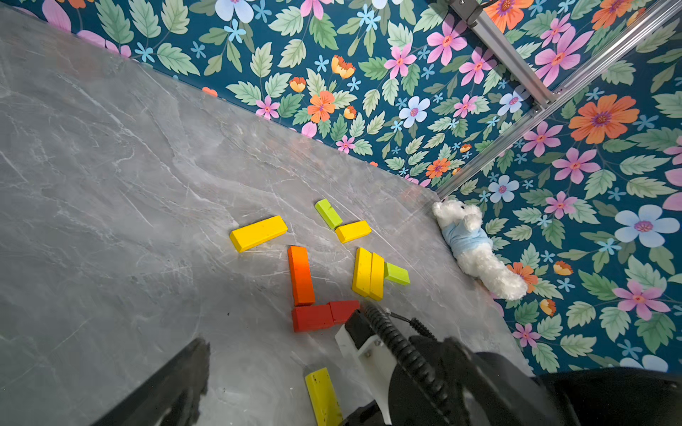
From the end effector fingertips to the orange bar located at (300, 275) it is 281 mm.
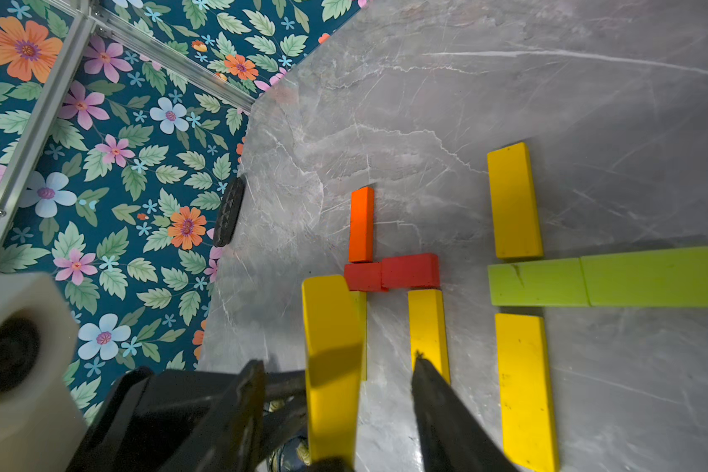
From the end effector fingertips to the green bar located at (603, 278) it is 196 mm.
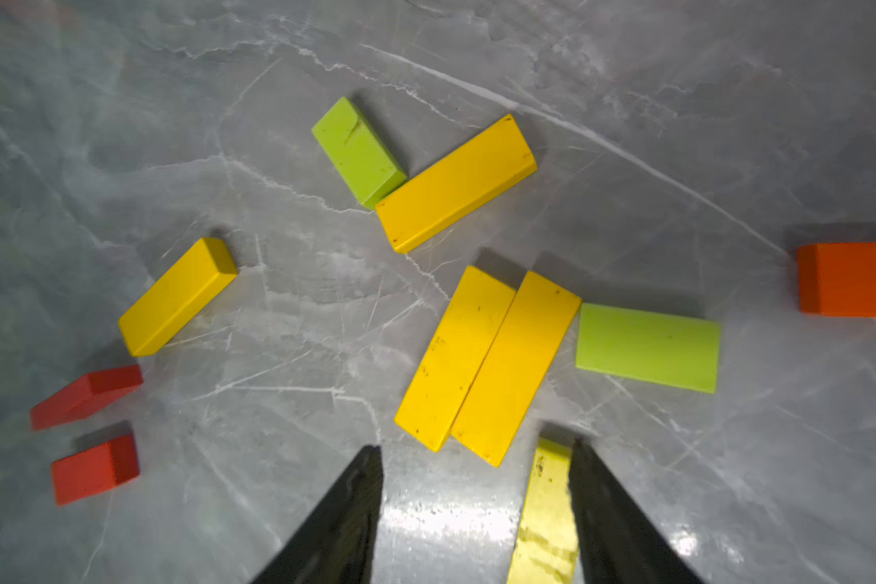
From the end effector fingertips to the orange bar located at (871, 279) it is 181 mm.
